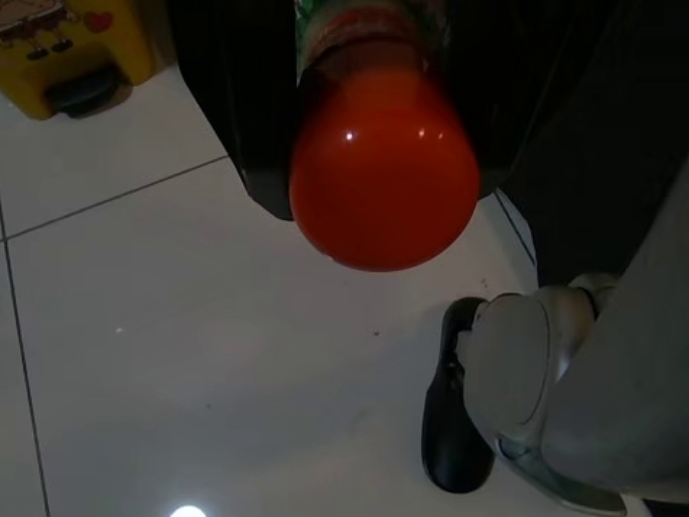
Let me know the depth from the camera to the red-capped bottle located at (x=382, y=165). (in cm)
7.0
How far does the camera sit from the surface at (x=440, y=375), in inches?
23.2
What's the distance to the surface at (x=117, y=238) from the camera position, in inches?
26.5
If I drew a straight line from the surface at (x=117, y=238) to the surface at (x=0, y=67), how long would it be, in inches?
8.7
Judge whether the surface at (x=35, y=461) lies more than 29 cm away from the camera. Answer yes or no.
Yes.
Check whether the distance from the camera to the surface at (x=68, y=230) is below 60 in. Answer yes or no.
Yes.
